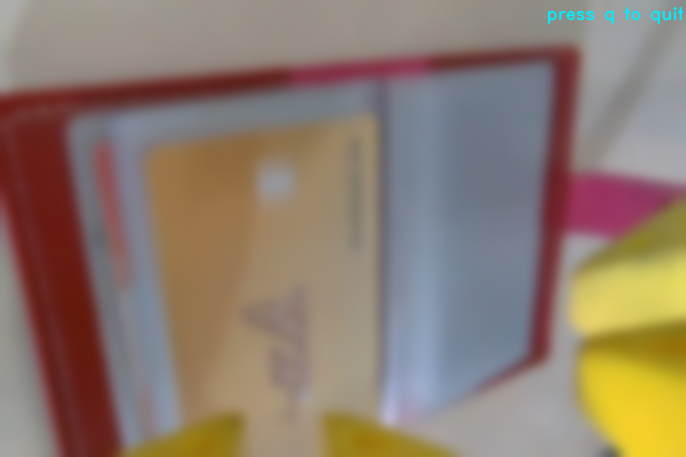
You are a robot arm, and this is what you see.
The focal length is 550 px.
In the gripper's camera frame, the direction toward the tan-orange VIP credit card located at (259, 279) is up.
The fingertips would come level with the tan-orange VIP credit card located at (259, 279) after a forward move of 1.0 inches.
